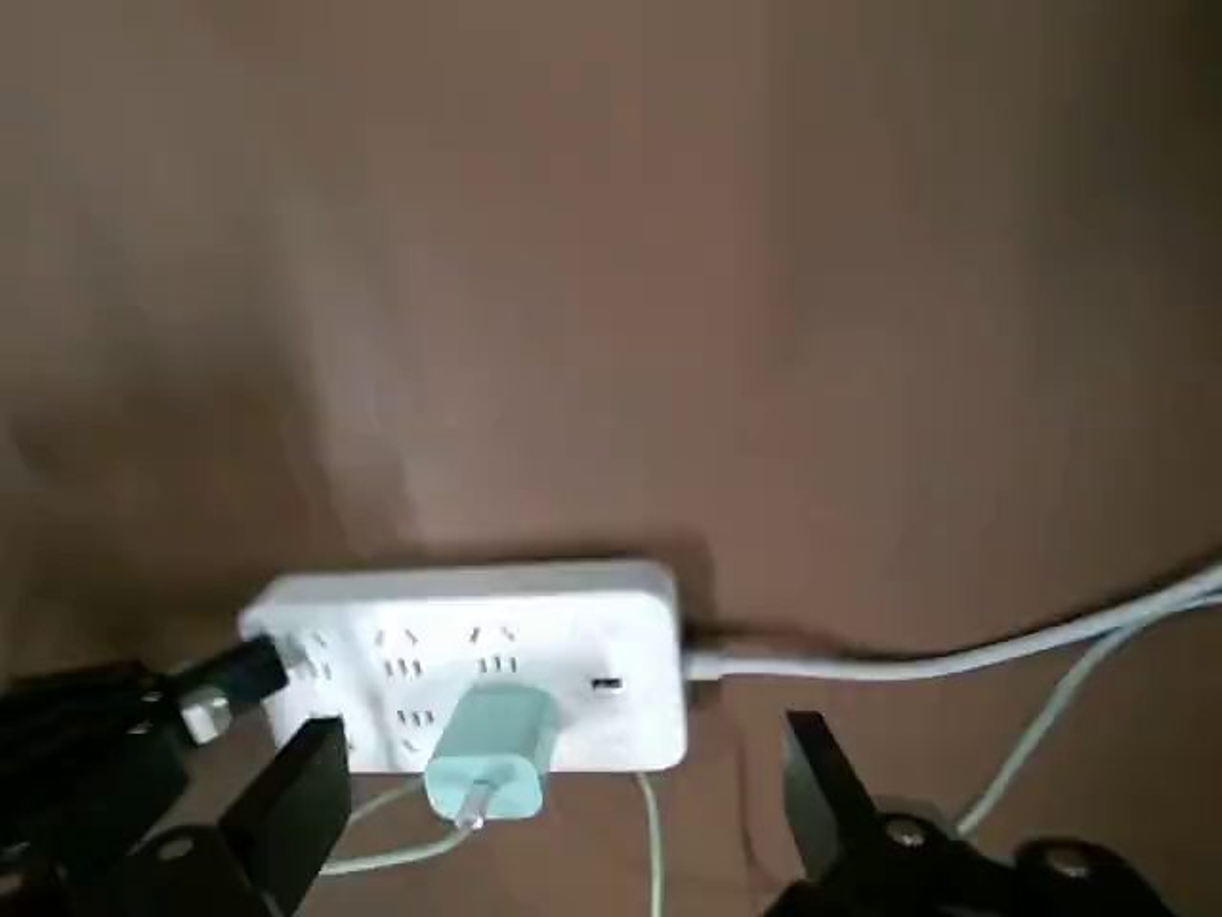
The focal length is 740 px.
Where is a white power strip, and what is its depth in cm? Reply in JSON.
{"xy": [388, 648], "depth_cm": 30.4}
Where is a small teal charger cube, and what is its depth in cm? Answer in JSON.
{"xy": [499, 740], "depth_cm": 27.4}
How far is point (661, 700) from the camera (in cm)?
29.9
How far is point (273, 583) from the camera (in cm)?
32.7
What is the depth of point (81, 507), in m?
0.328
